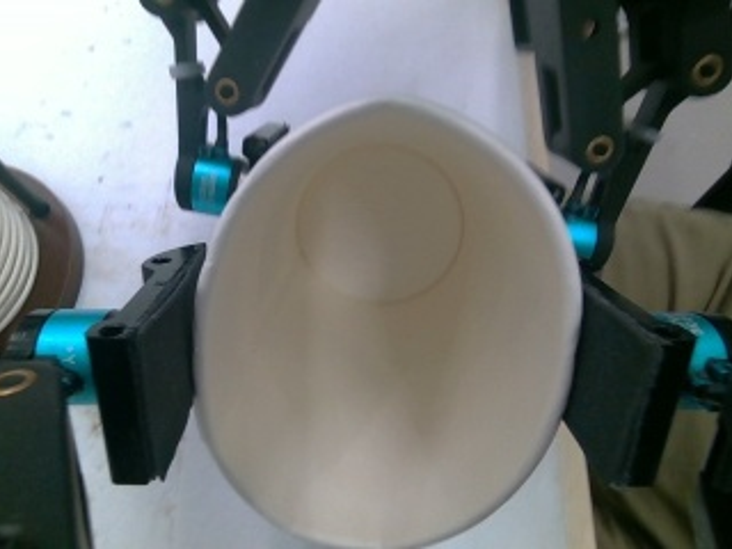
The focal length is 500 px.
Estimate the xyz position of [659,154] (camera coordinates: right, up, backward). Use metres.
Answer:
(0.541, 0.223, -0.967)

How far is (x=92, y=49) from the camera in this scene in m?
0.25

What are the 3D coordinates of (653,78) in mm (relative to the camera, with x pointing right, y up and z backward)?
(59, 41, -108)

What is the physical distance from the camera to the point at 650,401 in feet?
0.23

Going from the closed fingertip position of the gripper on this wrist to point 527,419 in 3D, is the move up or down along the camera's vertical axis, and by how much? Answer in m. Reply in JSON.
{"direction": "down", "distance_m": 0.018}

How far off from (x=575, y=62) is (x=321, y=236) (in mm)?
73

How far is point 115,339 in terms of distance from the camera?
0.07 m

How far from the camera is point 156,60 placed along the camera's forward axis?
24.8 centimetres

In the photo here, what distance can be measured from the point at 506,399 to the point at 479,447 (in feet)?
0.03

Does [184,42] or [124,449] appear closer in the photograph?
[124,449]

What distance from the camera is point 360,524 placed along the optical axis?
0.09 meters

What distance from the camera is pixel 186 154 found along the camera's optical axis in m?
0.11

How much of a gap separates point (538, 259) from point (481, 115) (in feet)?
0.58

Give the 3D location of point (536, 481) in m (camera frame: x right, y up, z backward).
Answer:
(0.062, -0.076, -0.187)

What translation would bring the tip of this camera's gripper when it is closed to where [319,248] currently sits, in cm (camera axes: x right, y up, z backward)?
(-1.3, 1.5, -2.7)

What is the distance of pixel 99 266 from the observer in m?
0.20

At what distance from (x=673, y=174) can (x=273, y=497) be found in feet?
3.48

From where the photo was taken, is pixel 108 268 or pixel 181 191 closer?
pixel 181 191

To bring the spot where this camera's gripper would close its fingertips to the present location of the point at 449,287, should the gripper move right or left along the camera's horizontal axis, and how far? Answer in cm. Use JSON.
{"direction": "right", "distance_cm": 2.2}

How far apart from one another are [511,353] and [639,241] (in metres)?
0.28

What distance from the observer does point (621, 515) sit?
0.923 feet

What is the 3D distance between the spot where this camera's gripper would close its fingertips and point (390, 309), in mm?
30

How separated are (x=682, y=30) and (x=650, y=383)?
0.07m

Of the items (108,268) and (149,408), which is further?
(108,268)

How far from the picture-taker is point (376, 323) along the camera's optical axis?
13.7 cm

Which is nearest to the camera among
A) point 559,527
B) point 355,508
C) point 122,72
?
point 355,508

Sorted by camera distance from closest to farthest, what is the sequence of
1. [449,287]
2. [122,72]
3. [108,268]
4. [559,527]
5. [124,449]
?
[124,449]
[449,287]
[559,527]
[108,268]
[122,72]
